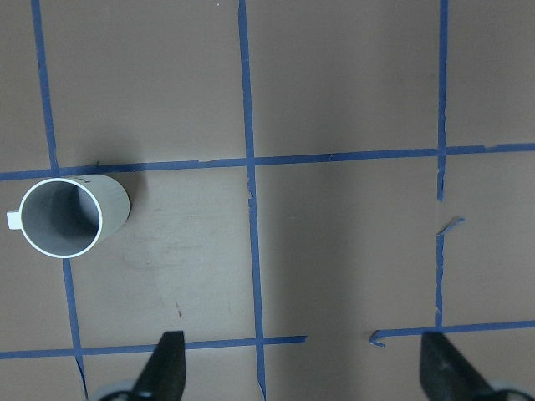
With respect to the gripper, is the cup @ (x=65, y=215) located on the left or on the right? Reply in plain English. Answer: For alignment with the cup @ (x=65, y=215), the direction of travel is left.
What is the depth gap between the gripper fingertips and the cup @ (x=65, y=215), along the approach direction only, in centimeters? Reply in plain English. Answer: In the gripper's forward direction, the gap from the tips to the cup @ (x=65, y=215) measures 30.7 cm.
